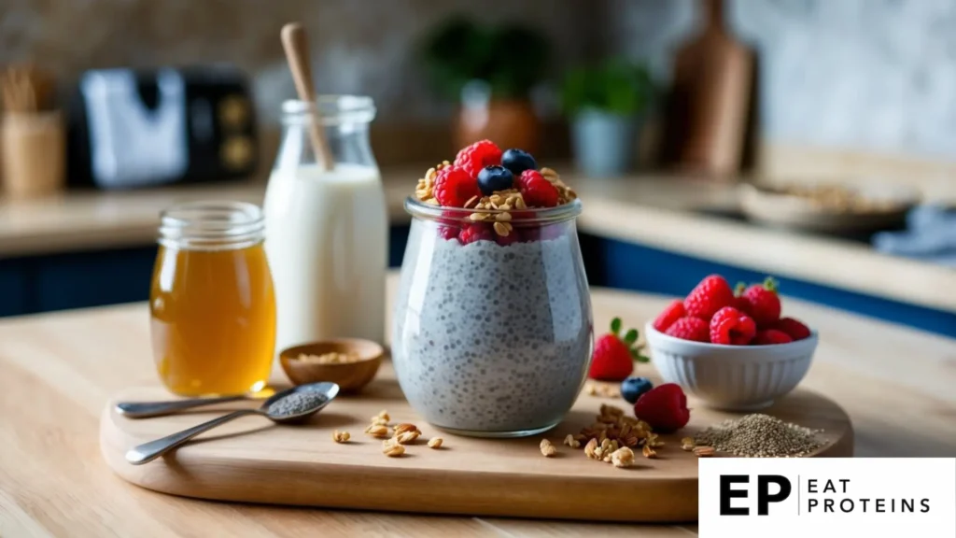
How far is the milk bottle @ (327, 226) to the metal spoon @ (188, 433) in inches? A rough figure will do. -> ~8 inches
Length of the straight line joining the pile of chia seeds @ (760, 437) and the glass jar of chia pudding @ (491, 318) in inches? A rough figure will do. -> ~6 inches
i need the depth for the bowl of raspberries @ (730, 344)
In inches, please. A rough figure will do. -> ~36 inches
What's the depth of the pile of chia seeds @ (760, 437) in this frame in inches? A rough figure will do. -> ~34 inches
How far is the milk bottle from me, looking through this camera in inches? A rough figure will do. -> ~41 inches
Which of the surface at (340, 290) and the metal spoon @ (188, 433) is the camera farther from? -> the surface at (340, 290)
